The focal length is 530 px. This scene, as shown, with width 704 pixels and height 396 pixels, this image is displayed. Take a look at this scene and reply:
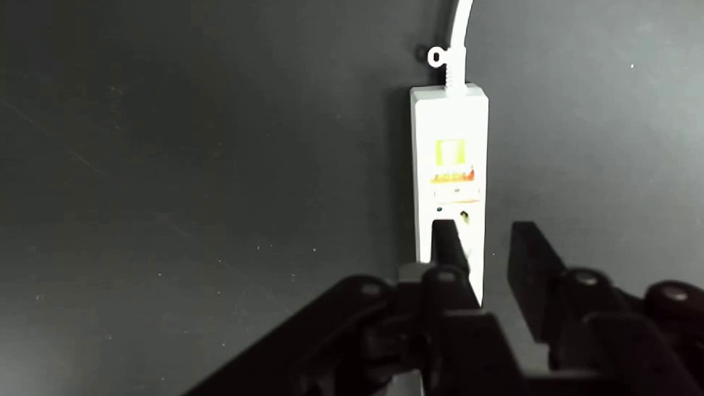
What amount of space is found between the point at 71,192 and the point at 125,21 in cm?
14.1

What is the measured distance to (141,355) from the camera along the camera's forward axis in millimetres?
493

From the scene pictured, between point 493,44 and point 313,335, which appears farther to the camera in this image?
point 493,44

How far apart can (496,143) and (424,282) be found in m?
0.299

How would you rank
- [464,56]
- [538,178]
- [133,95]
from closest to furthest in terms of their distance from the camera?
1. [464,56]
2. [133,95]
3. [538,178]

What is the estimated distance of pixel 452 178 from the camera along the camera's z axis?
14.71 inches

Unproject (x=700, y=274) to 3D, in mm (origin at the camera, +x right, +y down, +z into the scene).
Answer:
(315, 70, 460)

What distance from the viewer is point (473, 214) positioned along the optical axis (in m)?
0.396

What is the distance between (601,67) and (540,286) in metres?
0.298

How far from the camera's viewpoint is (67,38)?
37.0 cm

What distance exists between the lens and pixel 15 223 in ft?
1.419

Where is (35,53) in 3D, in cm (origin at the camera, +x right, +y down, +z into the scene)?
(-21.2, -9.7, 37.5)

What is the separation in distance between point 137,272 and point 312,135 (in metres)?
0.191

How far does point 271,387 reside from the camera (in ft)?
0.296

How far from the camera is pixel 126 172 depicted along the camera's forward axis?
0.414 metres

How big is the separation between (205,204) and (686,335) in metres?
0.369

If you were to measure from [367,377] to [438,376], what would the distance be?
0.078ft

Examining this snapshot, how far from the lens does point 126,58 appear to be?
0.376 metres

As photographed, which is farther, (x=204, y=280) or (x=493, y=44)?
(x=204, y=280)

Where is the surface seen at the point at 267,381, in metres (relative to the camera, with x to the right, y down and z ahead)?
(-0.014, 0.031, 0.092)

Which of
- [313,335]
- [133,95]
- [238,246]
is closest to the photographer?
[313,335]

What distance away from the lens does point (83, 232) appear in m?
0.437

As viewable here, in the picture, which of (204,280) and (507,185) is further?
(204,280)
